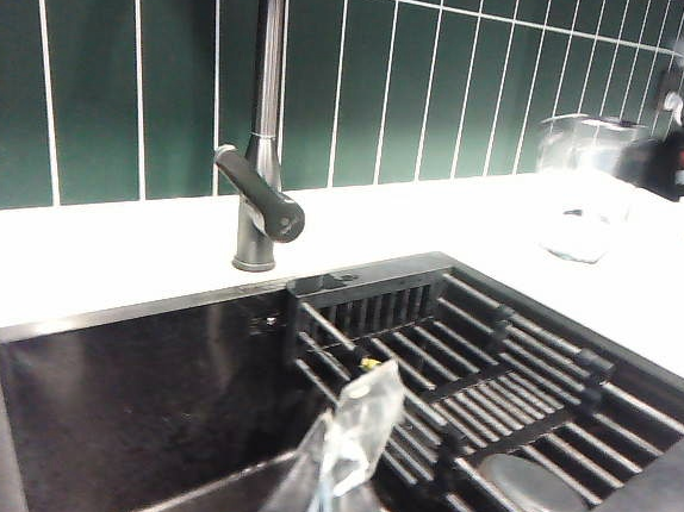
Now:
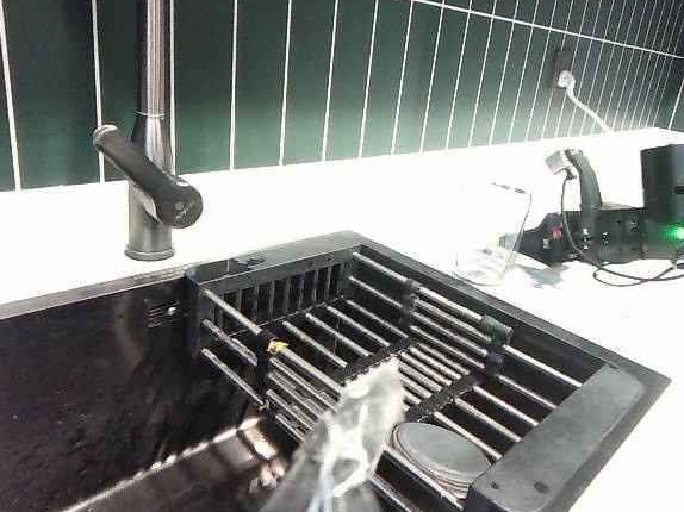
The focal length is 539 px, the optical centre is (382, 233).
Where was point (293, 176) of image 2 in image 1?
[387, 196]
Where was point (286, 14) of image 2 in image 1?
[389, 40]
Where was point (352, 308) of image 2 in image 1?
[440, 330]
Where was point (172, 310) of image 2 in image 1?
[271, 320]
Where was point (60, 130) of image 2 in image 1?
[181, 148]
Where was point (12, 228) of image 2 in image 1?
[135, 235]
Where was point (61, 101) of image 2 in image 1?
[184, 122]
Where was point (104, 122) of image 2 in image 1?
[220, 141]
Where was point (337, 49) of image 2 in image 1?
[436, 72]
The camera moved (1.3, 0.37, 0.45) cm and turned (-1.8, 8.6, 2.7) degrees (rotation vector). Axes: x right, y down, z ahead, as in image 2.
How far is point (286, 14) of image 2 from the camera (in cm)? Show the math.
Same point in image 1: (389, 40)
Lens distortion: small
Without the rotation = (389, 40) rotated by (1.8, -8.6, -2.7) degrees = (297, 20)
Shift in x = 297 − 286 = 11 px
Pixels from centre = 297 − 382 = -85 px
Depth = (focal length × move right − pixels from centre × move ahead) / shift = (539 × 1.3 − (-85) × 0.45) / 11 = (700.7 − (-38.25)) / 11 = 738.95 / 11 = 67.2 cm
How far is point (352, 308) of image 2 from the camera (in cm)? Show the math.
Same point in image 1: (440, 330)
Lens distortion: small
Without the rotation = (440, 330) rotated by (1.8, -8.6, -2.7) degrees = (363, 311)
Shift in x = 363 − 352 = 11 px
Pixels from centre = 363 − 382 = -19 px
Depth = (focal length × move right − pixels from centre × move ahead) / shift = (539 × 1.3 − (-19) × 0.45) / 11 = (700.7 − (-8.55)) / 11 = 709.25 / 11 = 64.5 cm
